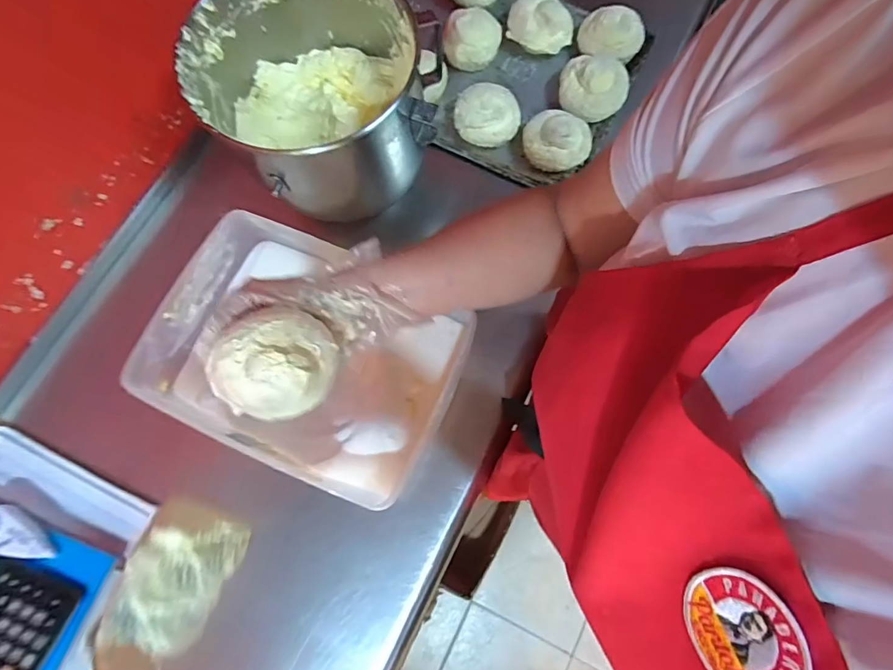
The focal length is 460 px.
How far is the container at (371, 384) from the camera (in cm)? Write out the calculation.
Opposite edges: (167, 292), (438, 426)
Real size: about 36.1 cm
Apparent size = sqrt((438 - 167)^2 + (426 - 292)^2) = 302 px
Depth = focal length * real size / apparent size = 460 * 36.1 / 302 = 55.0 cm
